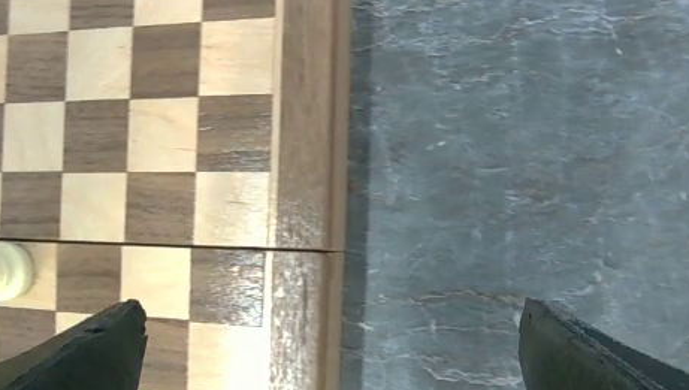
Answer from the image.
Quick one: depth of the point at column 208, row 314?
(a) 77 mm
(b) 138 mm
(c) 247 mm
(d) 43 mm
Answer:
c
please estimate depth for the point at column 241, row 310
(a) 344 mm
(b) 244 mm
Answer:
b
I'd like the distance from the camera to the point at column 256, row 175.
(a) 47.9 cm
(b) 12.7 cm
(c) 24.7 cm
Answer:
c
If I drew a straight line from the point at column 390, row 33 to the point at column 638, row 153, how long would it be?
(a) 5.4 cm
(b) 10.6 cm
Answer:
b
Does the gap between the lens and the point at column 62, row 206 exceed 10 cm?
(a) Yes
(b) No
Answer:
a
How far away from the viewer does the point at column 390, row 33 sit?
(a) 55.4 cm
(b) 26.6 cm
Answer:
b
